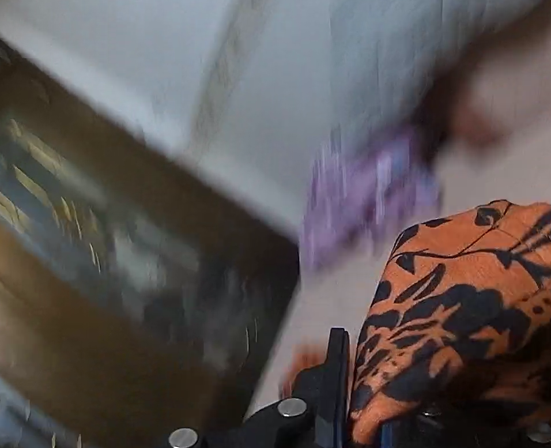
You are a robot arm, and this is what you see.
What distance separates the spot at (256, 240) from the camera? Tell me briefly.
Estimated at 128.1 cm.
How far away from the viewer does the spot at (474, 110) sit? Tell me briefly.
The camera is 43.2 cm from the spot at (474, 110).
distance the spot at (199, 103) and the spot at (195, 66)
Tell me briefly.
The distance is about 15.4 cm.
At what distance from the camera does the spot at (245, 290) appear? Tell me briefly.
Estimated at 120.2 cm.
